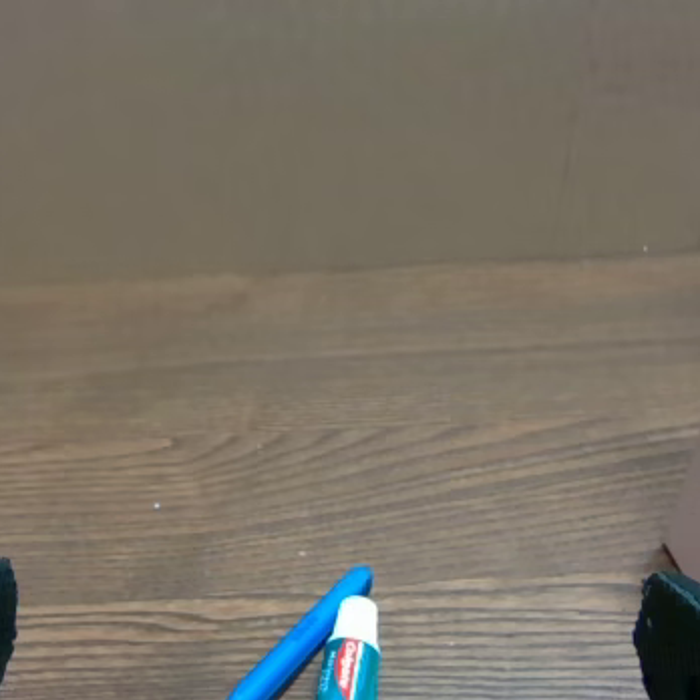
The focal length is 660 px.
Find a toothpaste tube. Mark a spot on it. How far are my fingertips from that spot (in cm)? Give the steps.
Where the fingertips would meet: pixel (317, 595), depth ≈ 9.5 cm
Toothpaste tube: pixel (351, 654), depth ≈ 24.4 cm
Ahead = object depth − fingertip depth = 24.4 − 9.5 = 14.9 cm
Right of the fingertips ≈ 1.1 cm
Down from the fingertips ≈ 7.5 cm
Distance = √(ahead² + right² + down²) = √(14.9² + 1.1² + 7.5²) = 16.7 cm
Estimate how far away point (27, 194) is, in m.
0.56
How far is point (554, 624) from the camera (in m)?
0.28
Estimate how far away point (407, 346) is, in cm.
48.0
